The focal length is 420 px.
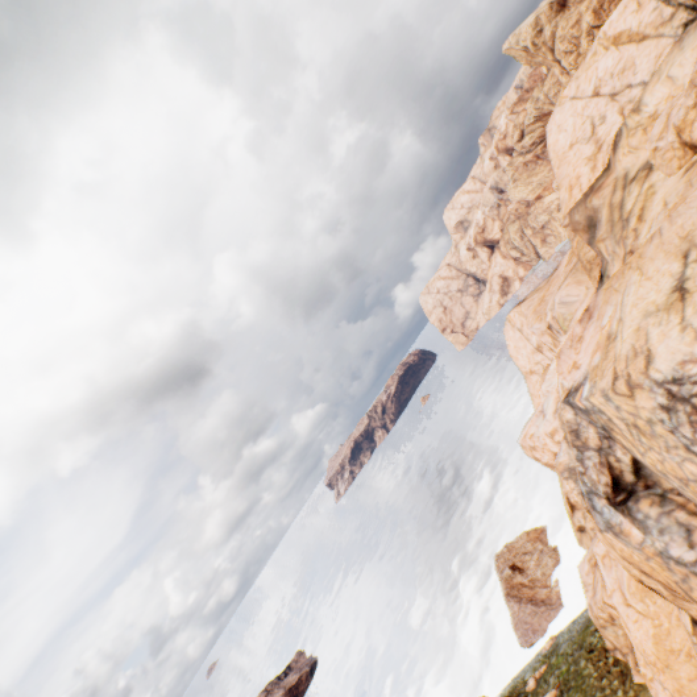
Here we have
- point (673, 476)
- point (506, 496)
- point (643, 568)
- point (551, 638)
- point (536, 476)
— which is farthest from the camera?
point (506, 496)

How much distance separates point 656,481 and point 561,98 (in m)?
33.9

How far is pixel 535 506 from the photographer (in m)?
58.5

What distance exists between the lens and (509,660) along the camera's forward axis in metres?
44.9

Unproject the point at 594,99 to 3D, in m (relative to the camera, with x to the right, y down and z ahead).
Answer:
(18.23, -18.51, 32.61)

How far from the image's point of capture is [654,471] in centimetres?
1395

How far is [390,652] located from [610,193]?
243 ft

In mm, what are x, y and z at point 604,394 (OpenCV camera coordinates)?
(7434, 1353, 12847)

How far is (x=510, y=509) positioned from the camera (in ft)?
210

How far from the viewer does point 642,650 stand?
2591cm

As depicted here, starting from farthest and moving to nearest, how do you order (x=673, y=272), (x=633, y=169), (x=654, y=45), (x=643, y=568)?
(x=654, y=45) → (x=633, y=169) → (x=643, y=568) → (x=673, y=272)

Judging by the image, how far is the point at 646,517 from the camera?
14391mm

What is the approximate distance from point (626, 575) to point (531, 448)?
424 inches

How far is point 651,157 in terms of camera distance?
69.5 ft

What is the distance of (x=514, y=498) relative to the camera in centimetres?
6479

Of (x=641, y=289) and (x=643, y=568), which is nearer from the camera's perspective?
(x=641, y=289)

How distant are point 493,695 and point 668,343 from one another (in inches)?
1916

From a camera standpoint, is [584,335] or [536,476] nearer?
[584,335]

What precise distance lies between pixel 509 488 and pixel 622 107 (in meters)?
54.4

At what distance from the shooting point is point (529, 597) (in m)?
46.6

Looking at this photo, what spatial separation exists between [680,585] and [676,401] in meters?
7.59

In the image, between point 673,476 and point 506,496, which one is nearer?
point 673,476

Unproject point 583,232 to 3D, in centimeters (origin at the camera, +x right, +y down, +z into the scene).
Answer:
(1436, -713, 2696)
